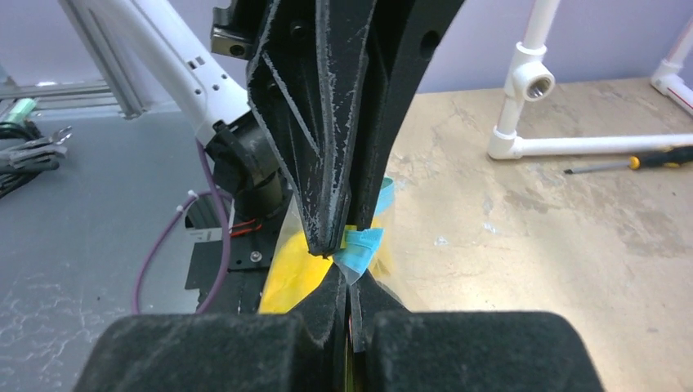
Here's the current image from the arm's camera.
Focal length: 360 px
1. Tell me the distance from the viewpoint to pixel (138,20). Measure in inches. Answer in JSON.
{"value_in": 13.0}
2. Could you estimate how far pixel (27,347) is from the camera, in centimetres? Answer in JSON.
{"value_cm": 36.8}
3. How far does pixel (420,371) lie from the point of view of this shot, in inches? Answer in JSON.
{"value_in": 1.2}
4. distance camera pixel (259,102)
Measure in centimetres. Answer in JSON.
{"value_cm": 14.9}
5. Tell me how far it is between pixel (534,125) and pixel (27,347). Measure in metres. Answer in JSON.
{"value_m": 0.744}
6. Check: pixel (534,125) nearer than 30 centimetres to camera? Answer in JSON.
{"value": false}
